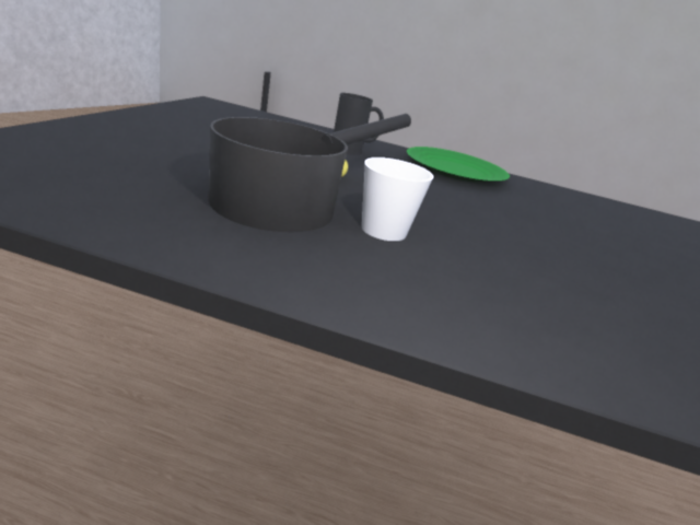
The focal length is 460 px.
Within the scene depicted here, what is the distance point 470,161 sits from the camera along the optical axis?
3.459ft

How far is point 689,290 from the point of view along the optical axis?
2.101 ft

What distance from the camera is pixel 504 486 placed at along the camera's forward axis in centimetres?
121.7

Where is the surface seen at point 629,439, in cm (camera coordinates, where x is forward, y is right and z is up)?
(37.0, 22.4, -14.2)

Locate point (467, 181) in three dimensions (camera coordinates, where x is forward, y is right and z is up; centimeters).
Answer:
(93.4, 23.8, 16.5)

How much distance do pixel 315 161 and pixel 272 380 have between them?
101.3 centimetres

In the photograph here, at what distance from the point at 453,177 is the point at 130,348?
1083 mm

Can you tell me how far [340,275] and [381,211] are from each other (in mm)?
123

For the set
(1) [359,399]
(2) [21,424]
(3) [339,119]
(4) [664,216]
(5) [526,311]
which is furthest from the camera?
(1) [359,399]

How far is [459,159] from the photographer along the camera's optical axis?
1059 mm

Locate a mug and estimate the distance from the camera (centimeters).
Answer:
(354, 116), 90.9 centimeters

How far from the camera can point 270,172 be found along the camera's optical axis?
0.513 metres

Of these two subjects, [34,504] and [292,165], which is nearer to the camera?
[292,165]

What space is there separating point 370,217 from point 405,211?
4.5cm

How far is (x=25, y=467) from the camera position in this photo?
1013 millimetres

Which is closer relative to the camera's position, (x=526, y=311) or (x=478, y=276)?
(x=526, y=311)

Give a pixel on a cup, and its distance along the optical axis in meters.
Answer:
(392,197), 0.555 meters

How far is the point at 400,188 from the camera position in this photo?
1.797 ft

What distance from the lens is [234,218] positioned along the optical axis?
0.548 metres

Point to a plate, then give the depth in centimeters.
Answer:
[457, 164], 103.5 centimeters
